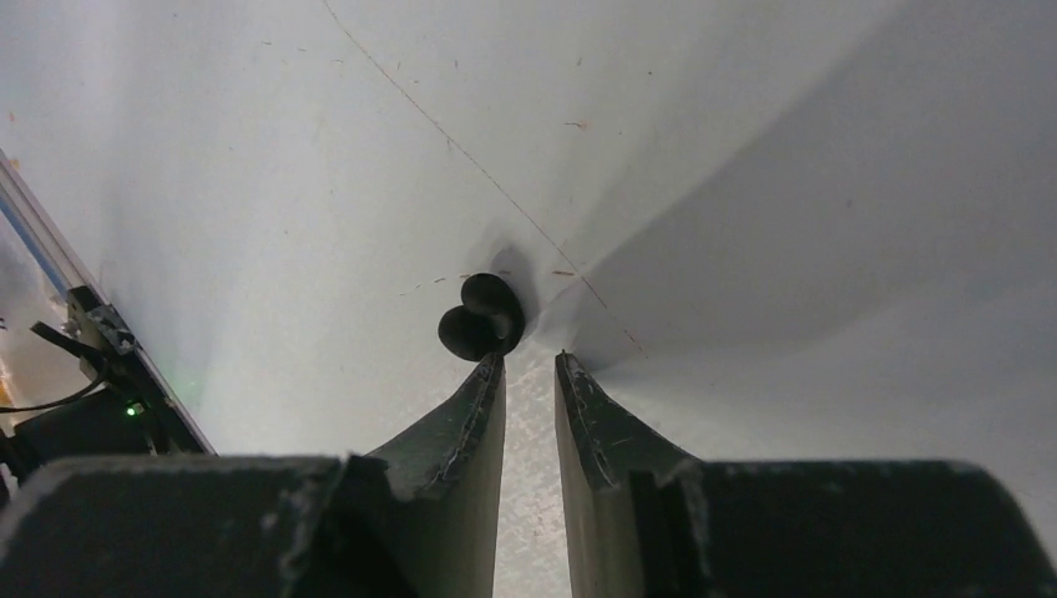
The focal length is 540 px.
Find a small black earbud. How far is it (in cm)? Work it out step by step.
Position in the image: (483, 324)
Opposite edges: (462, 358), (508, 285)
Span in pixels = sqrt((508 - 462)^2 + (358 - 285)^2) = 86 px
Real span: about 2.5 cm
Distance from the camera = focal length * real span / span in pixels = 540 * 2.5 / 86 = 15.7 cm
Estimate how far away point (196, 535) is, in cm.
3.1
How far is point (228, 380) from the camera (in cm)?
29.0
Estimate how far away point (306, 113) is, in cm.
17.6
